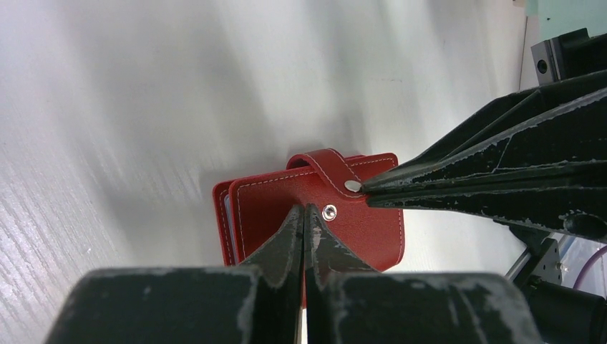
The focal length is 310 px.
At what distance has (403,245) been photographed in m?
0.191

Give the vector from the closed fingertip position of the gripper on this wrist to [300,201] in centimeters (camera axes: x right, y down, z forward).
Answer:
(-0.2, -0.5, 0.1)

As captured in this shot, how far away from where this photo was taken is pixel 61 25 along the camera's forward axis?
11.6cm

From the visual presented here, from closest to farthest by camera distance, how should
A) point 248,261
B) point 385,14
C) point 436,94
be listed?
point 248,261
point 385,14
point 436,94

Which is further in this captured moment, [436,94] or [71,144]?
[436,94]

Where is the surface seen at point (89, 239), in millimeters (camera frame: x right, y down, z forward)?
(-87, 26, 122)

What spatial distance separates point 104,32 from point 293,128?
9.5 cm

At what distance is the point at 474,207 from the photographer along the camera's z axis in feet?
0.355

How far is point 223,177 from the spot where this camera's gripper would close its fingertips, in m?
0.043

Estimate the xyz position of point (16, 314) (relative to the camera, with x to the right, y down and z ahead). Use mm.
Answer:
(-105, 51, 110)

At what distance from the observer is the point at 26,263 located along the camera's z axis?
0.366ft

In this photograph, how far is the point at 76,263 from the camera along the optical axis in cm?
12.0

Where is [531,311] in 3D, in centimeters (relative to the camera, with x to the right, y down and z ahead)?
(23.3, 14.4, 31.9)

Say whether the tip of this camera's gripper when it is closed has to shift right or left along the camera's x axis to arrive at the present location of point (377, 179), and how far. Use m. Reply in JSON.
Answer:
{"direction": "right", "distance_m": 0.033}

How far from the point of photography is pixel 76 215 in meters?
0.120

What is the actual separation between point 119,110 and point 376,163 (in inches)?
5.01

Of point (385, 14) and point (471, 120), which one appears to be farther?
point (385, 14)

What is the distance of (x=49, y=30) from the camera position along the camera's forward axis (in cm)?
11.4

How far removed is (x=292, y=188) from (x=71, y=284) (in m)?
0.096

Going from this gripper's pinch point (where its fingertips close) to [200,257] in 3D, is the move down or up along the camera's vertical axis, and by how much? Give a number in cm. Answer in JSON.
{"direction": "down", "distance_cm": 2.2}

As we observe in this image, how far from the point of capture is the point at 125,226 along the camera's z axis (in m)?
0.129

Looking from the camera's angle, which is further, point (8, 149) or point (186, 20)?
point (186, 20)

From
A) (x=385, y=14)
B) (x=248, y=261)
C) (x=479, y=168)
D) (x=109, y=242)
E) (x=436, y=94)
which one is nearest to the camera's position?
(x=248, y=261)

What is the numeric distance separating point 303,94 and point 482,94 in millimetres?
208

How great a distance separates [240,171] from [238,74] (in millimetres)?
49

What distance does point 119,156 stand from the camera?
12.7cm

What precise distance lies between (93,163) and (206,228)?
55 mm
